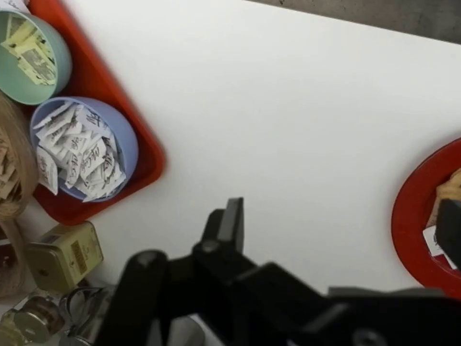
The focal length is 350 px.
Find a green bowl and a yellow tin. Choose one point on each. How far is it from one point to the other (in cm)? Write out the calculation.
Green bowl: pixel (63, 57), depth ≈ 49.6 cm
Yellow tin: pixel (72, 257), depth ≈ 62.3 cm
Offset across the image ≈ 31.6 cm
Depth offset = 62.3 − 49.6 = 12.7 cm
Total distance = √(offset across the image² + depth offset²) = √(31.6² + 12.7²) = 34.1 cm
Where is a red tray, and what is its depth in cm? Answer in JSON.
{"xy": [125, 113], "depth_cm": 53.1}
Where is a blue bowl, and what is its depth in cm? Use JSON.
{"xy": [125, 140], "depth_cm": 50.6}
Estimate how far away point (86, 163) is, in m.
0.528
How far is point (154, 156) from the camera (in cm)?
54.5
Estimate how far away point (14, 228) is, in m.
0.686
